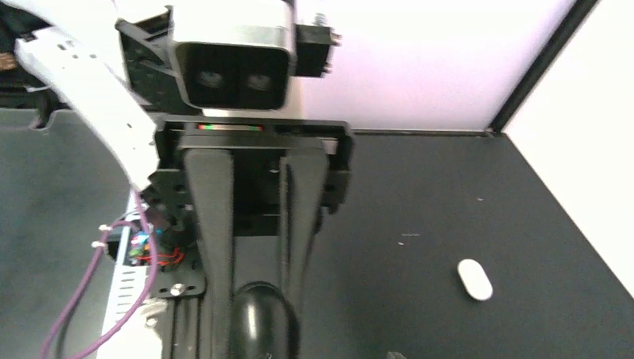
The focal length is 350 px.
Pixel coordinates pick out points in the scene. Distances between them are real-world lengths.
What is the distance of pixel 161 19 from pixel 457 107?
2.478 feet

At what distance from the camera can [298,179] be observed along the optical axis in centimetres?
15.7

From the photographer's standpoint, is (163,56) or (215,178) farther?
(163,56)

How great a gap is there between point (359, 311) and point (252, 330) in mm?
405

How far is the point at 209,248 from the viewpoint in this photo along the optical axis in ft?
0.48

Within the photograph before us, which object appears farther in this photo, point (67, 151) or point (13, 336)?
point (67, 151)

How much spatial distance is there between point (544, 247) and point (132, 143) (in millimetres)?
714

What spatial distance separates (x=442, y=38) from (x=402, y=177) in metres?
0.30

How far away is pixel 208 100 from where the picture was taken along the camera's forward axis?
0.13 m

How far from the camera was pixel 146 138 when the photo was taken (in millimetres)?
401

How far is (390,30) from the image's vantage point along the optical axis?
67.1 cm

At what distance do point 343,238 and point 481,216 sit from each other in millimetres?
292

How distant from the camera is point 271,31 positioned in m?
0.12

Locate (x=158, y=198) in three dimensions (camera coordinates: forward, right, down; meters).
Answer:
(0.416, -0.189, 0.023)

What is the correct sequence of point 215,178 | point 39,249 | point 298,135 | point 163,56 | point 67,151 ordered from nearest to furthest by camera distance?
point 215,178 → point 298,135 → point 163,56 → point 39,249 → point 67,151

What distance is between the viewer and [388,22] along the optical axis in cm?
65.6

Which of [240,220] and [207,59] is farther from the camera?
[240,220]

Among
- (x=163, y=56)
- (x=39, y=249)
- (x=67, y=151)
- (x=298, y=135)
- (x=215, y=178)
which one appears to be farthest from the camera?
(x=67, y=151)

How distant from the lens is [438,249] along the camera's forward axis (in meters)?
0.60

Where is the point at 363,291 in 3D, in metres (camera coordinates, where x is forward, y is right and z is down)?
(0.527, 0.072, 0.170)

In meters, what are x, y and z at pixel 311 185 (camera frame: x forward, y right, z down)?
(0.159, -0.002, 0.003)

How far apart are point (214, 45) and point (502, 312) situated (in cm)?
60.2

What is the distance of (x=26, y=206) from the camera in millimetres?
511
